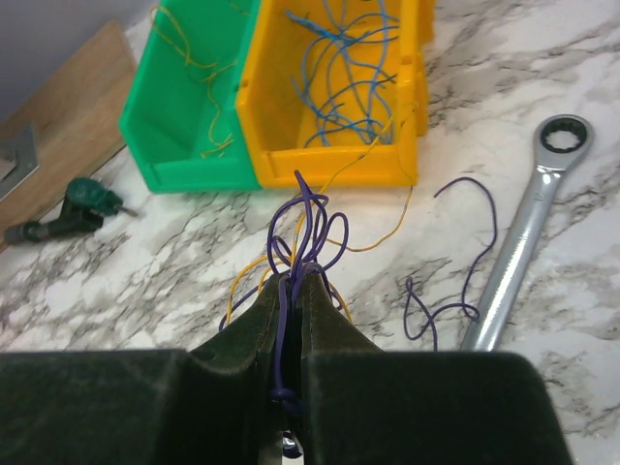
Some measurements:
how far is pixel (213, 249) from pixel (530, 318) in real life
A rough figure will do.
approx. 247mm

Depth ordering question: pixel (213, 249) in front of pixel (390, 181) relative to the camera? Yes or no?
no

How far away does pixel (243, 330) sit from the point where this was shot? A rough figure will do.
approx. 89mm

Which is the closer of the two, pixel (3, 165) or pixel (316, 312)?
pixel (316, 312)

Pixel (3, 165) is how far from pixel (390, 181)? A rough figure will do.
approx. 498mm

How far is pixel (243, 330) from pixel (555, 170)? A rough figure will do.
approx. 232mm

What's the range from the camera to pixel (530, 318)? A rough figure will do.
approx. 223mm

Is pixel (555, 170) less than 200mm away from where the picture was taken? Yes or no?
no

